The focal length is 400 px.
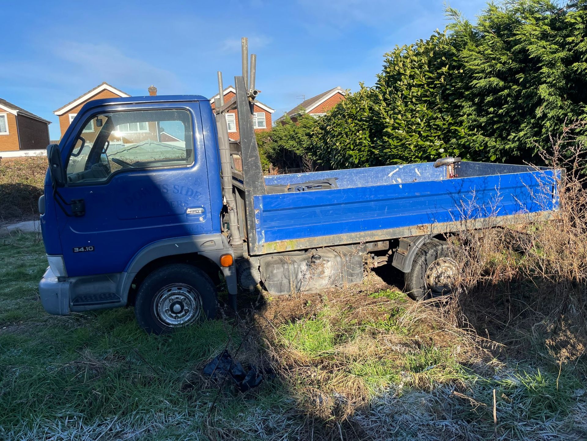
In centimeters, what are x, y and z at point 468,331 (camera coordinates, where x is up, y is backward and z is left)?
(-106, -385, -167)

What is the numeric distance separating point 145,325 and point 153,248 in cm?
79

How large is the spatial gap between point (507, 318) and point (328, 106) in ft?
93.6

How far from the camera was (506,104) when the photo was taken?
6074 mm

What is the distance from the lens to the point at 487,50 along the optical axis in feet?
20.6

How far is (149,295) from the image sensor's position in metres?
3.98

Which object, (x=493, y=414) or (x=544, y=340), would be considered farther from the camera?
(x=544, y=340)

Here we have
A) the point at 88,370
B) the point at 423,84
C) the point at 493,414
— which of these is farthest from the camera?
the point at 423,84

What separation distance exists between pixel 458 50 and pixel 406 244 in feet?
14.9

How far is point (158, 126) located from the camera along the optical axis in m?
3.90

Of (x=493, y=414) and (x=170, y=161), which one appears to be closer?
(x=493, y=414)

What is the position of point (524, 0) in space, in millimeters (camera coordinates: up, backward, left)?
(3179, -5852, -3342)

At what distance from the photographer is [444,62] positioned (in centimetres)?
754

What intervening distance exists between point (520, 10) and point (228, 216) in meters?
5.25

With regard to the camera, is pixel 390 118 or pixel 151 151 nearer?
pixel 151 151

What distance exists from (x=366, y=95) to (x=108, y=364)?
28.8 ft

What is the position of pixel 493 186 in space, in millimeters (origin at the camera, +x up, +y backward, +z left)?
(389, -4574, -2267)

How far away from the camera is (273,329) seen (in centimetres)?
392

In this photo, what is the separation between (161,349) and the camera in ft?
12.2

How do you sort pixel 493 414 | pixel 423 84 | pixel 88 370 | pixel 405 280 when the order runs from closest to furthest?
pixel 493 414 → pixel 88 370 → pixel 405 280 → pixel 423 84

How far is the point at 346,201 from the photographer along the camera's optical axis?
4.30 meters

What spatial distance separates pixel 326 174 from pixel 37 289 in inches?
186

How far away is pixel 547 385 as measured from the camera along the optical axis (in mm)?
2957
